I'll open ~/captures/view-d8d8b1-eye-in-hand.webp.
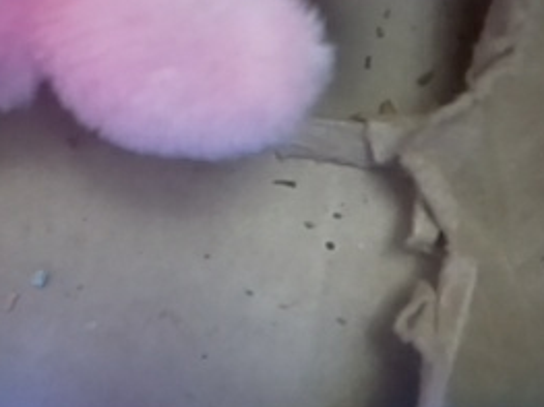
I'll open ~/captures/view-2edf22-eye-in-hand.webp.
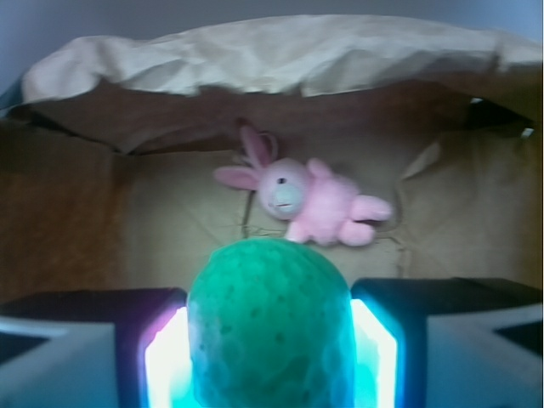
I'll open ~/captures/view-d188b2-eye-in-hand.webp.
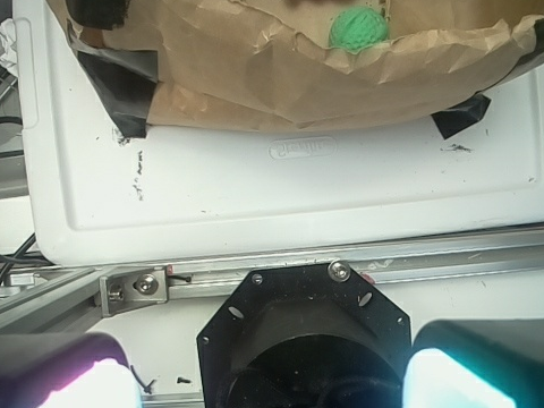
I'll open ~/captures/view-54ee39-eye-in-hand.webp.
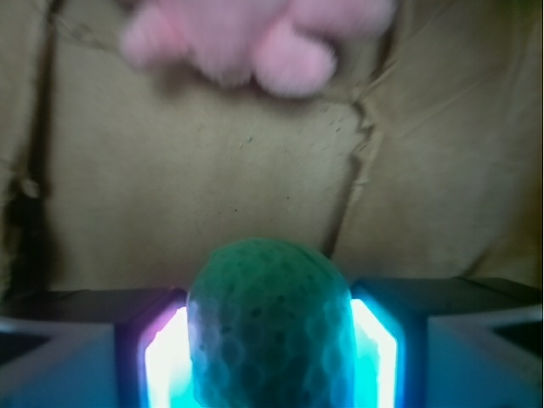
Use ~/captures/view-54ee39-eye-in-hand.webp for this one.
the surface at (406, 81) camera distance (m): 0.087
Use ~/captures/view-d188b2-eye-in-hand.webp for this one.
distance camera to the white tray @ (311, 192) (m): 0.282
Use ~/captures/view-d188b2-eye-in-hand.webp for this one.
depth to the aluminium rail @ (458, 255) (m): 0.281
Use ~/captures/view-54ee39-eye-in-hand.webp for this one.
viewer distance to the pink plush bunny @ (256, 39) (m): 0.064
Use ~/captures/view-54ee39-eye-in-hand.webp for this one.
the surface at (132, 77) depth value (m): 0.087
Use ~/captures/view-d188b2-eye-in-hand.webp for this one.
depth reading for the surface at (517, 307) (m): 0.281
